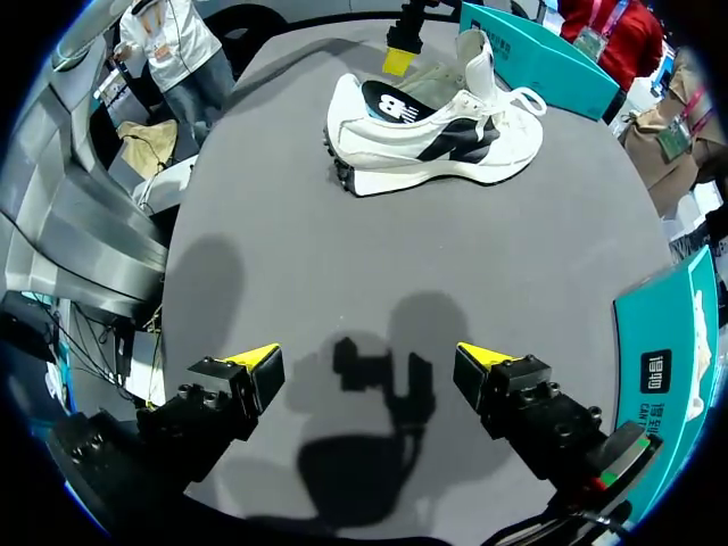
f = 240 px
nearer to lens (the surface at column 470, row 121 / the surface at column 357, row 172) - The surface at column 470, row 121
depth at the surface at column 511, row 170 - 24.3 cm
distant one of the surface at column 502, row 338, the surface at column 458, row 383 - The surface at column 502, row 338
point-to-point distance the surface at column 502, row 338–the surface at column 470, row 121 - 21.3 cm
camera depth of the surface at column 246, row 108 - 35.6 cm
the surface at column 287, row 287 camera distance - 23.4 cm
